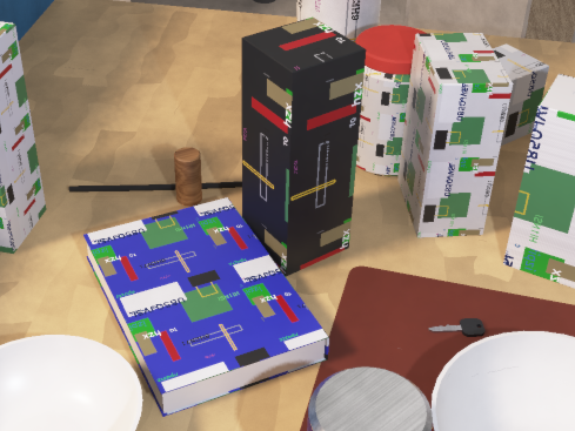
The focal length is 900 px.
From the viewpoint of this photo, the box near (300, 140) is 71.4 cm away.
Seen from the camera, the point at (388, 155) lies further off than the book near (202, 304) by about 17.4 cm.
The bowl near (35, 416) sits 66.0 cm from the camera.
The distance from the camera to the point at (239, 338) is 69.6 cm.
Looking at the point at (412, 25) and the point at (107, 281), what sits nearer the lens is the point at (107, 281).
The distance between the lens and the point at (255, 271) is 75.9 cm.
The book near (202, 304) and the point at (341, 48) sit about 23.1 cm from each other.
